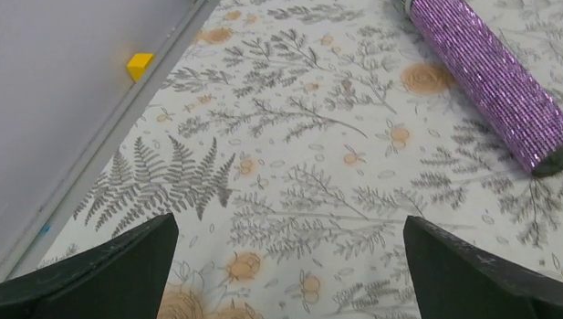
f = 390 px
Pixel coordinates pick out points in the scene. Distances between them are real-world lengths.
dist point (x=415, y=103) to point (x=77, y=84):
33.2 centimetres.
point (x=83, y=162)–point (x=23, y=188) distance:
5.6 centimetres.
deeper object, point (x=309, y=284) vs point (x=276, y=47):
Point (x=276, y=47).
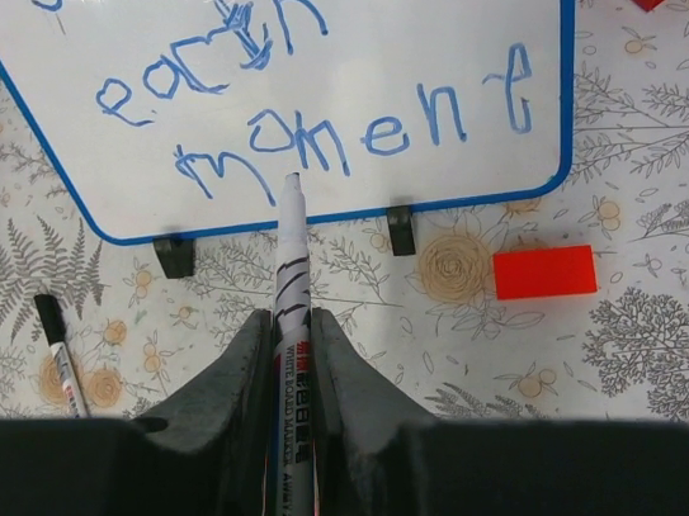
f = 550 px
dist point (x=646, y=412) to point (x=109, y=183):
33.0 centimetres.
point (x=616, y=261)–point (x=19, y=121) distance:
45.4 centimetres.
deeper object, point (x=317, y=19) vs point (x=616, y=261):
Point (x=616, y=261).
